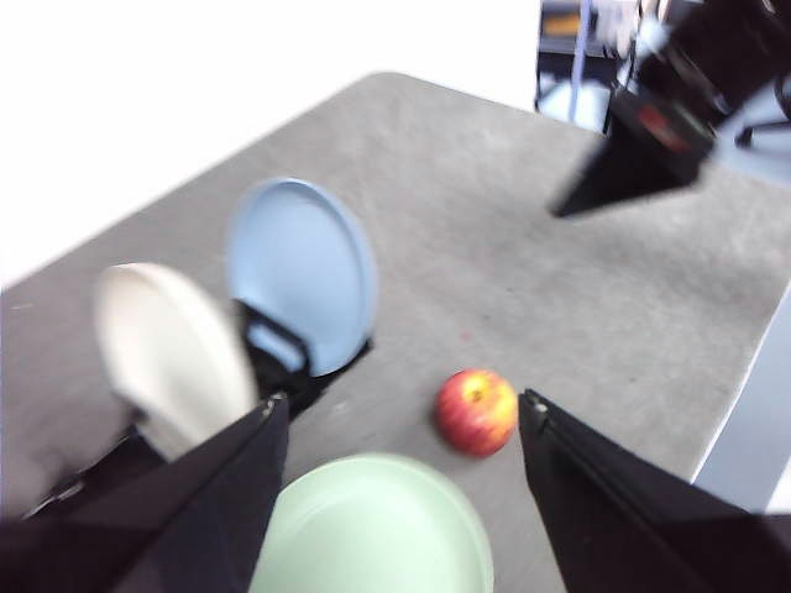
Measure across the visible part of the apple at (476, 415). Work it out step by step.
Physical size ~ 7.5 cm
Edges: (476, 370), (476, 455)
Size in the image = 455 - 370 = 85 px
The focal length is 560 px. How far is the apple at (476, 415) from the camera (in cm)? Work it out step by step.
Distance from the camera = focal length * physical size / size in the image = 560 * 7.5 / 85 = 49.4 cm
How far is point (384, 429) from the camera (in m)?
0.548
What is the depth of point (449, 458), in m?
0.521
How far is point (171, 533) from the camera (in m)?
0.067
